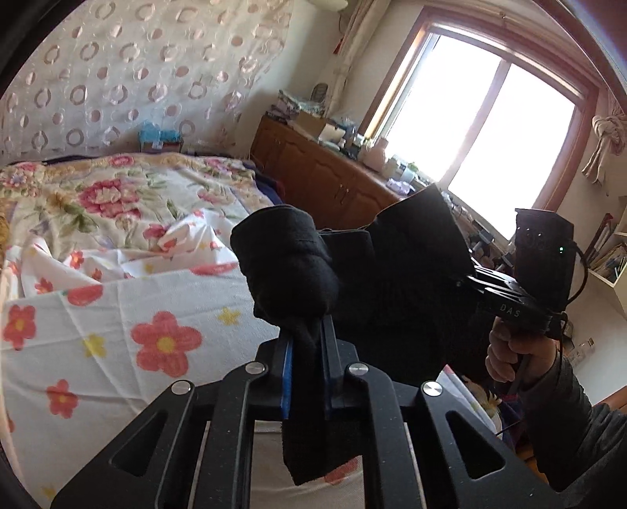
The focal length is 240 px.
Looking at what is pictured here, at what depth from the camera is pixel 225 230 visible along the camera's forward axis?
755 millimetres

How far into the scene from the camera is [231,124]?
166.7 centimetres

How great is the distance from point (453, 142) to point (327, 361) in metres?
1.802

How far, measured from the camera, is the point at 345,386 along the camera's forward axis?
6.9 cm

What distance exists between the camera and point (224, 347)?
8.58 inches

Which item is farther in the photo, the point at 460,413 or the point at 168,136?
the point at 168,136

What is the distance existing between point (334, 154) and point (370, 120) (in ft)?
1.796

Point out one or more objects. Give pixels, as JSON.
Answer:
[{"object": "small black fleece garment", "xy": [392, 274]}]

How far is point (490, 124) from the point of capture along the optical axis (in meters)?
1.085

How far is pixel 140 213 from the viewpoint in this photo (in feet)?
2.132

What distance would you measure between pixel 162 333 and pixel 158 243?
19.13 inches

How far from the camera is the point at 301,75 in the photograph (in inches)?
66.40

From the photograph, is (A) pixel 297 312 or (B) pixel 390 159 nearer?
(A) pixel 297 312

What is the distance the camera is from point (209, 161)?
113.2cm

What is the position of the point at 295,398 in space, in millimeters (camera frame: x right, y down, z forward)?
(-5, 58, 93)

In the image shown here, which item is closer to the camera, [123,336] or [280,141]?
[123,336]

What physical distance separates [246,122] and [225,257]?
1717 millimetres

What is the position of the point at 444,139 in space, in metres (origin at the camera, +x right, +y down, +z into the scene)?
(0.955, -0.871, 1.338)
